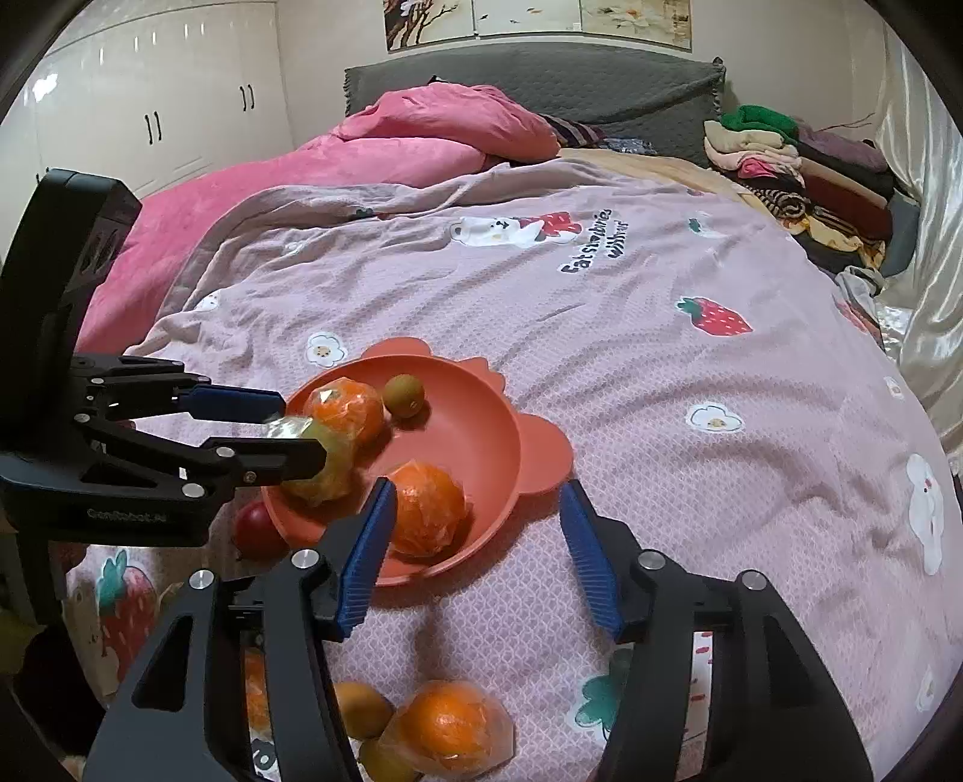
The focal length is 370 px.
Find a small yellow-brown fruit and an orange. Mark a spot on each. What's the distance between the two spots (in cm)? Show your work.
Small yellow-brown fruit: pixel (402, 394), depth ≈ 20.5 cm
Orange: pixel (433, 506), depth ≈ 14.3 cm
Gap in the image plane ≈ 5.1 cm
Depth gap = 20.5 − 14.3 = 6.2 cm
Straight-line distance = √(gap in the image plane² + depth gap²) = √(5.1² + 6.2²) = 8.0 cm
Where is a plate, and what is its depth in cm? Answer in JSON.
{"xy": [499, 452], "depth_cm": 17.7}
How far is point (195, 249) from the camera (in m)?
0.34
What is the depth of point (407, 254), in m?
0.37
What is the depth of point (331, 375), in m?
0.23
